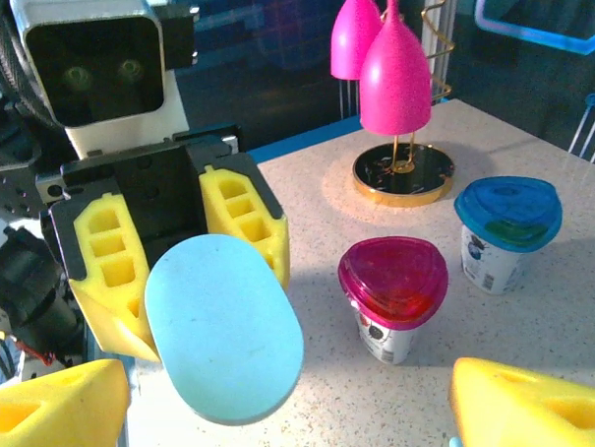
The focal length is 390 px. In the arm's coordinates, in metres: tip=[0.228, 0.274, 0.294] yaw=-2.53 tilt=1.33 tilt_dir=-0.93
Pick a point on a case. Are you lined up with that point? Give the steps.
Case: pixel (223, 325)
Going straight down, the gripper lands at: (294, 408)
Gap right in the picture ≈ -0.019 m
Gap up in the picture ≈ 0.020 m
Picture right, in the arm's axes = (cos(yaw), sin(yaw)) = (cos(-2.53), sin(-2.53)) = (-0.819, -0.574)
Picture up, in the arm's axes = (-sin(yaw), cos(yaw)) = (0.574, -0.819)
Move = gap right × picture right + gap up × picture up = -0.019 × (-0.819, -0.574) + 0.020 × (0.574, -0.819) = (0.027, -0.005) m
Goal = tip + move = (0.228, 0.274) + (0.027, -0.005) = (0.255, 0.269) m
Distance to move = √(0.027² + (-0.005)²) = 0.027 m
Lined up (within 0.02 m)? 0.027 ≥ 0.02, so no
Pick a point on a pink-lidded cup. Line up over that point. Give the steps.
Pink-lidded cup: pixel (390, 291)
Going straight down, the gripper lands at: (294, 408)
Gap right in the picture ≈ 0.070 m
Gap up in the picture ≈ 0.172 m
Picture right, in the arm's axes = (cos(yaw), sin(yaw)) = (cos(-2.53), sin(-2.53)) = (-0.819, -0.574)
Picture up, in the arm's axes = (-sin(yaw), cos(yaw)) = (0.574, -0.819)
Move = gap right × picture right + gap up × picture up = 0.070 × (-0.819, -0.574) + 0.172 × (0.574, -0.819) = (0.041, -0.181) m
Goal = tip + move = (0.228, 0.274) + (0.041, -0.181) = (0.269, 0.093) m
Distance to move = √(0.041² + (-0.181)²) = 0.186 m
Lined up already (within 0.02 m)? 0.186 ≥ 0.02, so no
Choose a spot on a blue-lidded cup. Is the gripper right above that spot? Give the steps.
Blue-lidded cup: pixel (505, 227)
Going straight down, the gripper lands at: (294, 408)
Gap right in the picture ≈ 0.194 m
Gap up in the picture ≈ 0.240 m
Picture right, in the arm's axes = (cos(yaw), sin(yaw)) = (cos(-2.53), sin(-2.53)) = (-0.819, -0.574)
Picture up, in the arm's axes = (-sin(yaw), cos(yaw)) = (0.574, -0.819)
Move = gap right × picture right + gap up × picture up = 0.194 × (-0.819, -0.574) + 0.240 × (0.574, -0.819) = (-0.021, -0.308) m
Goal = tip + move = (0.228, 0.274) + (-0.021, -0.308) = (0.207, -0.034) m
Distance to move = √((-0.021)² + (-0.308)²) = 0.309 m
Lined up (within 0.02 m)? 0.309 ≥ 0.02, so no
